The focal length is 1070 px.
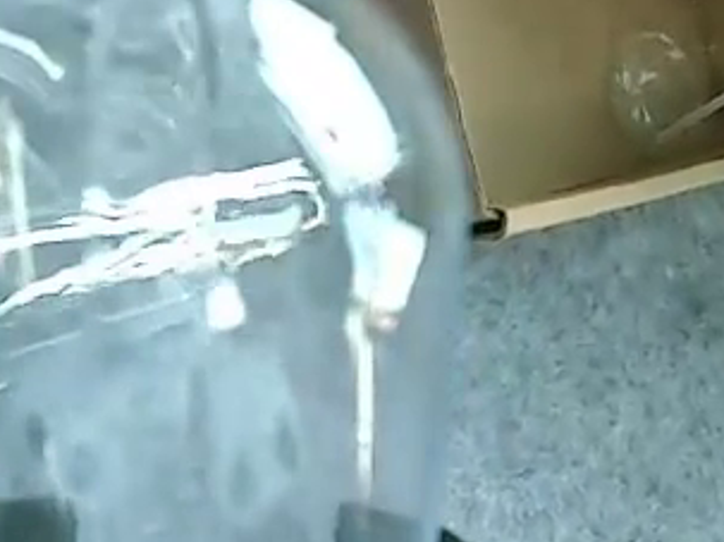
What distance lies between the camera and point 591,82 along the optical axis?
0.338m

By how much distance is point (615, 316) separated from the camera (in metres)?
0.333

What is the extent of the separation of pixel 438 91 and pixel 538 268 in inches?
3.67

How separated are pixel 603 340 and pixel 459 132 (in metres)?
0.111

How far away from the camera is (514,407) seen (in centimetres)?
30.3

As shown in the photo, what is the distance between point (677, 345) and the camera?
348 millimetres

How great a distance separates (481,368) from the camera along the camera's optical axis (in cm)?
29.7

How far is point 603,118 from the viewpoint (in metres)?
0.339

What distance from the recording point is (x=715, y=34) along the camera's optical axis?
0.358 metres

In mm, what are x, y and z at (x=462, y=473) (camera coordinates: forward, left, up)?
(288, -27, -54)

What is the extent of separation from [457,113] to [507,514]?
0.117 m

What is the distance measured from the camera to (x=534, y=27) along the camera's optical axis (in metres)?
0.327

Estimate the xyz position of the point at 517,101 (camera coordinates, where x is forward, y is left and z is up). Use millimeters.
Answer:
(318, -44, 48)

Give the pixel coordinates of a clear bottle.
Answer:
(189, 232)

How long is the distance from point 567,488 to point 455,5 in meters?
0.139
